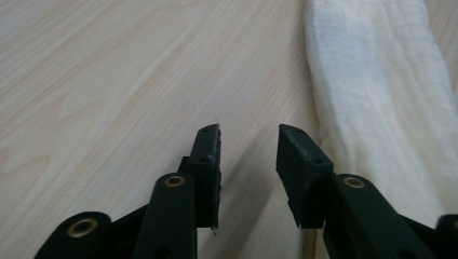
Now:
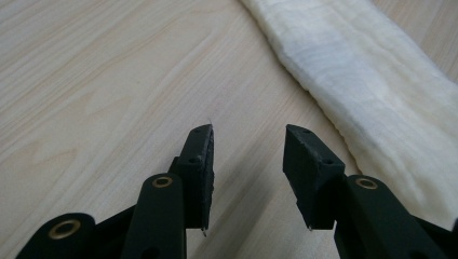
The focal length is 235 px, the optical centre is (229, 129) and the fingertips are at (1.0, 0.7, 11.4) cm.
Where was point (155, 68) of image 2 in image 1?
[129, 67]
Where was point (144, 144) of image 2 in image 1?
[119, 146]
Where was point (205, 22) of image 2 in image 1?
[181, 17]
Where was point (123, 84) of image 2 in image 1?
[97, 86]
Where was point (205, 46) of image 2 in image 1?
[181, 42]
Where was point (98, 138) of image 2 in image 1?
[72, 143]
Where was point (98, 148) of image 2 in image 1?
[72, 153]
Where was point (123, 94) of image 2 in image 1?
[97, 96]
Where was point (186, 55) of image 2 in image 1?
[161, 52]
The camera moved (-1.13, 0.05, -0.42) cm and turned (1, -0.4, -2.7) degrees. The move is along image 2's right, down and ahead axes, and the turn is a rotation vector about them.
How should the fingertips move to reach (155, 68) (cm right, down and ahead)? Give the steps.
Match in image 1: (129, 67)
Lens distortion: small
With the camera's turn undone = (129, 67) rotated by (-1, 0.4, 2.7) degrees = (134, 67)
Shift in x = 134 - 155 = -21 px
Pixels from centre = 134 - 229 = -95 px
Depth = (focal length × move right - pixels from centre × move ahead) / shift = (235 × (-1.13) - (-95) × (-0.42)) / (-21) = (-265.55 - 39.9) / (-21) = -305.45 / (-21) = 14.5 cm
Right of the camera = (x - centre x) × depth / focal length = (155 - 229) × 14.5 / 235 = -4.6 cm
Down from the camera = (y - centre y) × depth / focal length = (68 - 129) × 14.5 / 235 = -3.8 cm
From the fingertips = (right, down, depth) - fingertips = (-4.6, -3.8, 14.5) - (1.0, 0.7, 11.4) = (-5.6, -4.5, 3.1) cm
Between the fingers? no
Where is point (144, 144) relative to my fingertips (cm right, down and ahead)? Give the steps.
Match in image 1: (119, 146)
Lens distortion: small
With the camera's turn undone = (119, 146) rotated by (-1, 0.4, 2.7) degrees = (120, 145)
Shift in x = 120 - 144 = -24 px
Pixels from centre = 120 - 229 = -109 px
Depth = (focal length × move right - pixels from centre × move ahead) / shift = (235 × (-1.13) - (-109) × (-0.42)) / (-24) = (-265.55 - 45.78) / (-24) = -311.33 / (-24) = 13.0 cm
Right of the camera = (x - centre x) × depth / focal length = (144 - 229) × 13.0 / 235 = -4.7 cm
Down from the camera = (y - centre y) × depth / focal length = (144 - 129) × 13.0 / 235 = 0.8 cm
From the fingertips = (right, down, depth) - fingertips = (-4.7, 0.8, 13.0) - (1.0, 0.7, 11.4) = (-5.7, 0.1, 1.6) cm
Between the fingers? no
